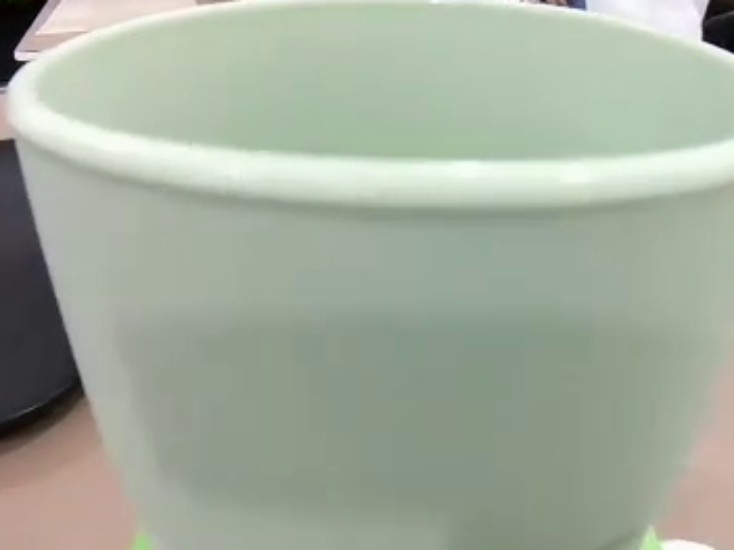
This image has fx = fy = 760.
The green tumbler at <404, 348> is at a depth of 53 mm.
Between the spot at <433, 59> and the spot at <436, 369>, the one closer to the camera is the spot at <436, 369>.
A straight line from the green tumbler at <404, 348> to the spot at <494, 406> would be 9 mm long.
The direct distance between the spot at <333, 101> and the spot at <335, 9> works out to 15 mm.
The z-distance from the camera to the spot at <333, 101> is 118 mm.
